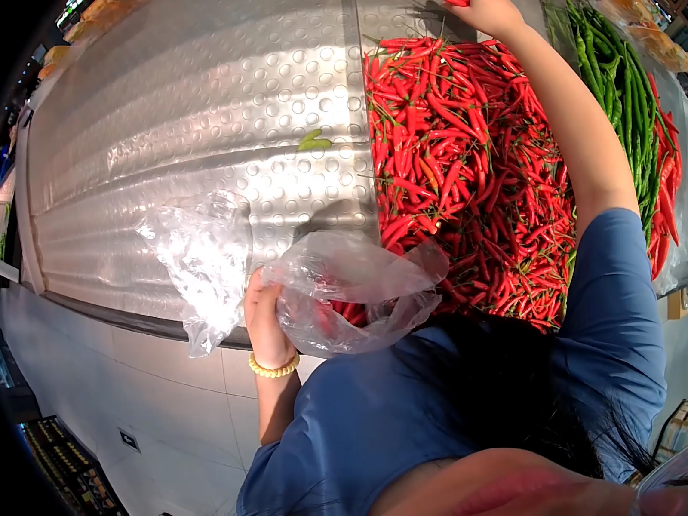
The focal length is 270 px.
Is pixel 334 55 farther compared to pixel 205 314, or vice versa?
pixel 205 314

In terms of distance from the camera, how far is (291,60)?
33.1 centimetres

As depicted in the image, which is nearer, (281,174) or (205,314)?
(281,174)

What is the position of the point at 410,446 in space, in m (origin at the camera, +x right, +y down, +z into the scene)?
(0.042, 0.137, 0.151)

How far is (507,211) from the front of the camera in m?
0.34

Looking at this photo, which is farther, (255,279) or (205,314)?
(205,314)

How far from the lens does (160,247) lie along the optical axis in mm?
420

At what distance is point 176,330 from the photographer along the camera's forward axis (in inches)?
18.91

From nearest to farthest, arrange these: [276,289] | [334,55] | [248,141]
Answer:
[276,289] < [334,55] < [248,141]

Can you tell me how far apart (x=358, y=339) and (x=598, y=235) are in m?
0.25

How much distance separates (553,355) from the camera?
0.471 feet

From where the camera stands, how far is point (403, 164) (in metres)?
0.33

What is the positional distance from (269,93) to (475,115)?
319 millimetres

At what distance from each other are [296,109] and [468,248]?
0.35 m

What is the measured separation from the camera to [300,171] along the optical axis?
40.7 cm

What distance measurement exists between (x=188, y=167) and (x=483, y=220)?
1.696 feet

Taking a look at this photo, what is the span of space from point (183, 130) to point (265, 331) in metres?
0.40

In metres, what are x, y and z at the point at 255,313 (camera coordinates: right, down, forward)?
(-0.098, 0.060, 0.275)

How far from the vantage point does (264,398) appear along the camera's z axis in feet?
0.99

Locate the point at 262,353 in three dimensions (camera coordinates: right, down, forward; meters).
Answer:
(-0.095, 0.107, 0.277)

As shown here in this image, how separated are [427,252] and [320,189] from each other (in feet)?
0.64

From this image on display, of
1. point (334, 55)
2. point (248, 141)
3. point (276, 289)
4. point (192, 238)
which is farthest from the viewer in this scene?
point (192, 238)

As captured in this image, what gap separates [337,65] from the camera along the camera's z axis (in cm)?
33.6
